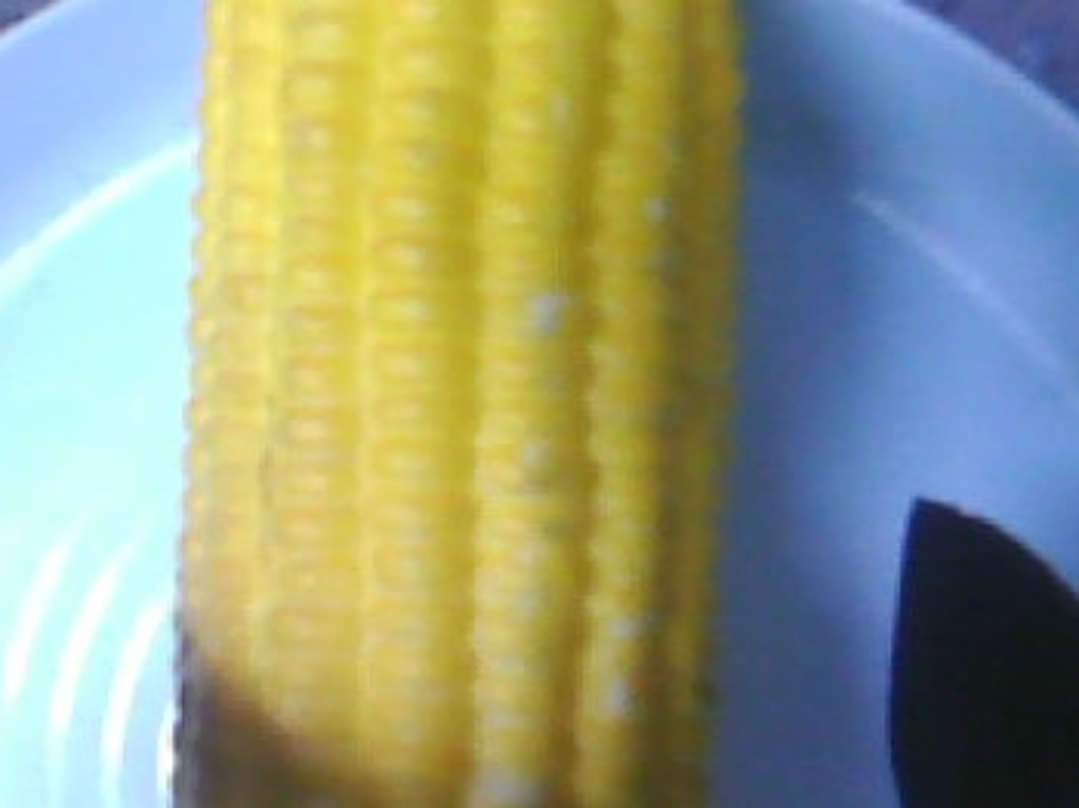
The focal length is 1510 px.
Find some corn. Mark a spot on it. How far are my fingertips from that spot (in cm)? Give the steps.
Where the fingertips would meet: pixel (454, 677), depth ≈ 11.7 cm
Corn: pixel (470, 124), depth ≈ 12.0 cm
Forward = object depth − fingertip depth = 12.0 − 11.7 = 0.3 cm
Right of the fingertips ≈ 0.1 cm
Down from the fingertips ≈ -4.3 cm
Distance = √(forward² + right² + down²) = √(0.3² + 0.1² + (-4.3)²) = 4.3 cm
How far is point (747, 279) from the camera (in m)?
0.165
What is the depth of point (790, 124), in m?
0.161
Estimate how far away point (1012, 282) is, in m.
0.153
